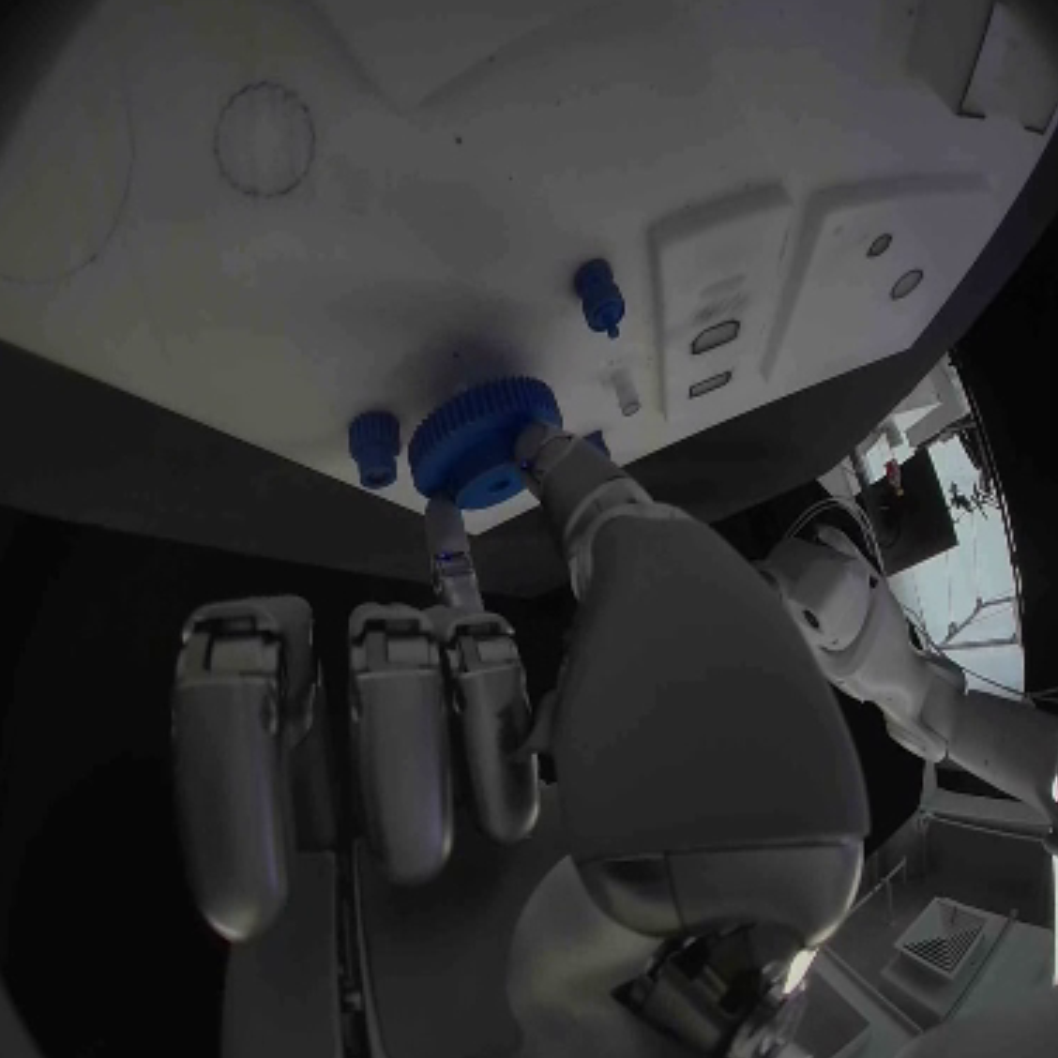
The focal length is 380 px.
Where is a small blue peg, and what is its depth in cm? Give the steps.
Pixel: (600, 302)
Opposite edges: (587, 264), (614, 337)
Span in the image = sqrt((614 - 587)^2 + (337 - 264)^2) = 78 px
Real span ≈ 2.3 cm
Distance = focal length * real span / span in the image = 380 * 2.3 / 78 = 11.2 cm
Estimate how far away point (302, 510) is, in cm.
18.1
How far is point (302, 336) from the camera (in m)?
0.094
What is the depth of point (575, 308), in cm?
12.5
